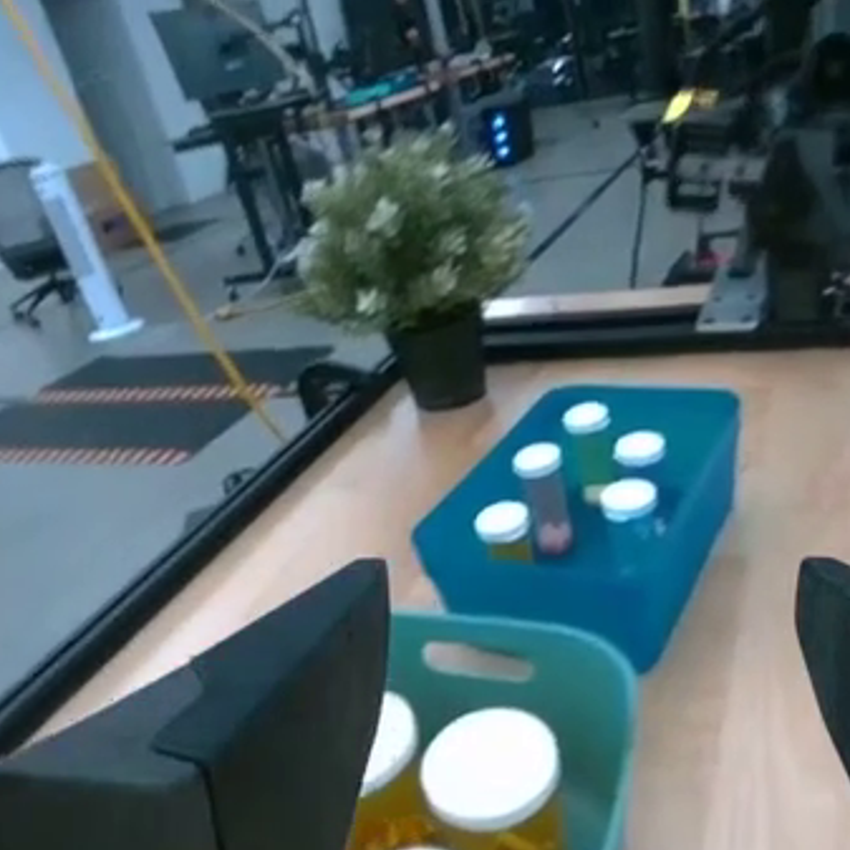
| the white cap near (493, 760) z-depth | 26.6 cm |
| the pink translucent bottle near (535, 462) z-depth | 45.3 cm |
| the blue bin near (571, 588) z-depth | 35.8 cm |
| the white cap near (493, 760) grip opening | 4.5 cm |
